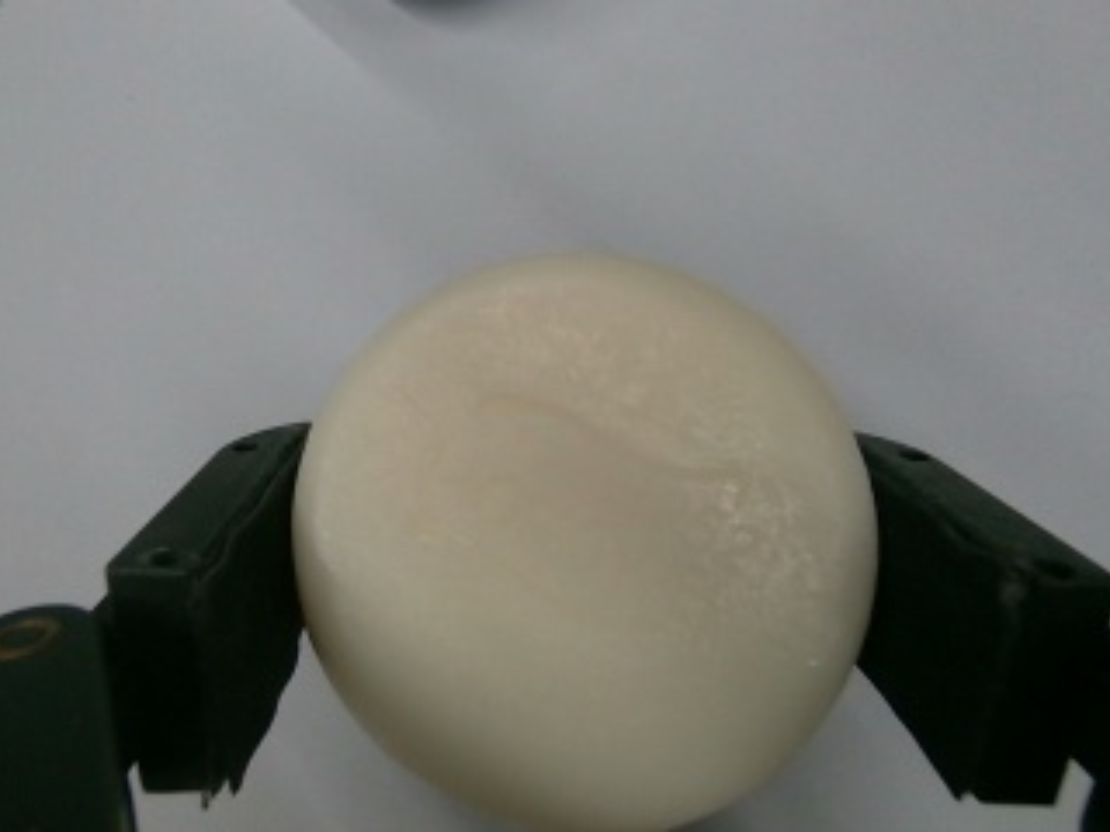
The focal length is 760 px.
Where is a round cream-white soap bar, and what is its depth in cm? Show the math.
Pixel: (587, 514)
Endpoints: (296, 542), (872, 542)
Size in the image = 872 − 296 = 576 px
True size ≈ 5.8 cm
Depth = focal length × true size ÷ size in the image = 760 × 5.8 ÷ 576 = 7.7 cm
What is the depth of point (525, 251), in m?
0.147
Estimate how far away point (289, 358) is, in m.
0.143
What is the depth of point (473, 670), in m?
0.070
